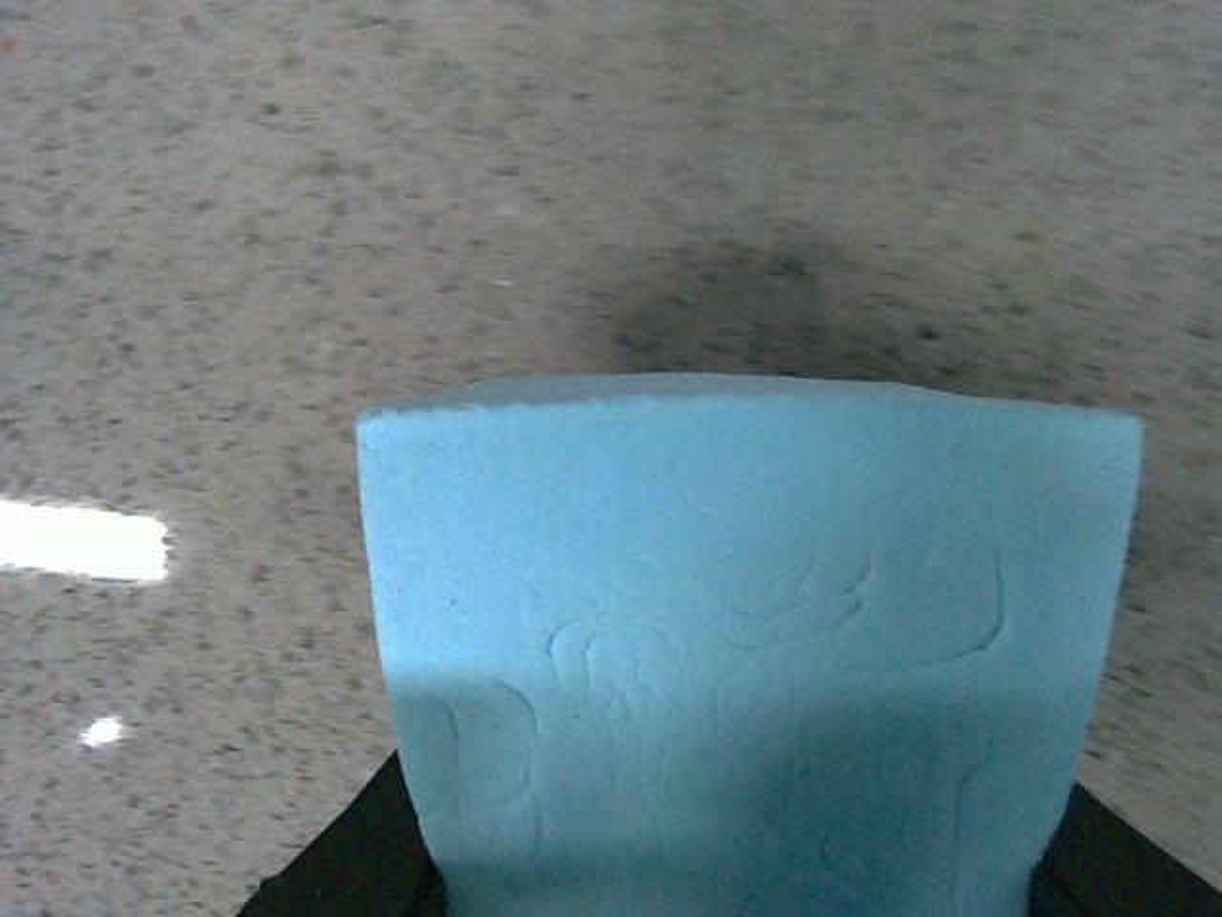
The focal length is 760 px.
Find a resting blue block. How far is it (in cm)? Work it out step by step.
Pixel: (739, 644)
Edge pixels: (380, 645), (1104, 645)
Size in the image = 1104 - 380 = 724 px
Real size: about 5.7 cm
Distance = focal length * real size / size in the image = 760 * 5.7 / 724 = 6.0 cm
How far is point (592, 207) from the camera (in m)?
0.135
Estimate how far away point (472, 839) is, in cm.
6.2
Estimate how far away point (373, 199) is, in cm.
14.1
